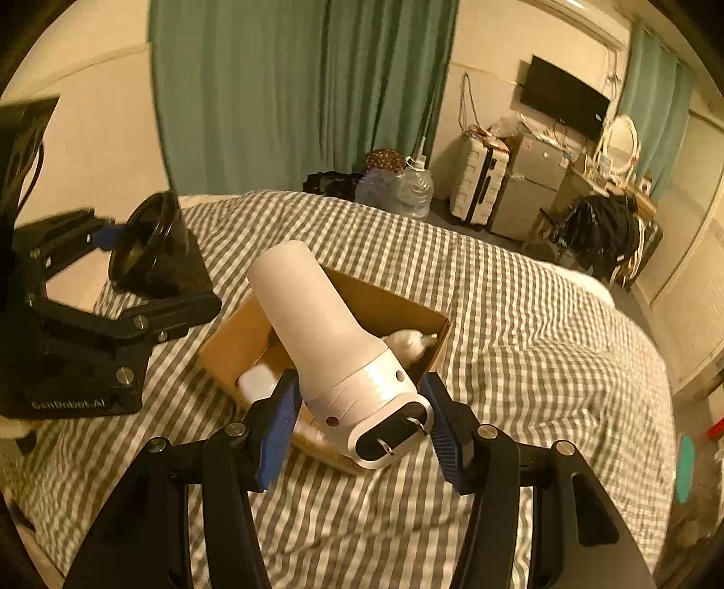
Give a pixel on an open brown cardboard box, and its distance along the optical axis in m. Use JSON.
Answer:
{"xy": [389, 308], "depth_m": 0.334}

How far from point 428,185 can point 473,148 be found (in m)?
0.398

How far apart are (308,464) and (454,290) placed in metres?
0.346

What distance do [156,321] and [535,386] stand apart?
40.7 centimetres

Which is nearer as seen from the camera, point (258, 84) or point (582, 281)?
point (582, 281)

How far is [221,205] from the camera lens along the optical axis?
0.563 meters

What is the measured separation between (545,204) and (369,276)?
181.3 cm

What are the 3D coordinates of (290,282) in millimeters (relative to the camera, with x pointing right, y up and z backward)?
(-28, 8, -106)

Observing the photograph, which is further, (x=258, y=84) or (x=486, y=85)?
(x=486, y=85)

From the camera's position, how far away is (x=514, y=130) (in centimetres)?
145.3

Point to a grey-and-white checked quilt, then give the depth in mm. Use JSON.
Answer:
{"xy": [521, 326], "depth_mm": 421}

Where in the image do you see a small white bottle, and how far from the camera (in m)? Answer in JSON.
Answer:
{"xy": [258, 383], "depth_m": 0.332}

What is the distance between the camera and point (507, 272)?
18.76 inches

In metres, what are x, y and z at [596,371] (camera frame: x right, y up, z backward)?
(0.354, -0.100, -0.300)

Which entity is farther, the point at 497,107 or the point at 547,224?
the point at 497,107

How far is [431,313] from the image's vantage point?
12.08 inches

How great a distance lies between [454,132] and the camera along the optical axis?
5.685ft

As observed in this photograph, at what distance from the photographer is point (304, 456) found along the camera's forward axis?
0.957ft

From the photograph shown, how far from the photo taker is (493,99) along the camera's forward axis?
1.444m

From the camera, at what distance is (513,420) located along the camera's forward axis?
0.994ft
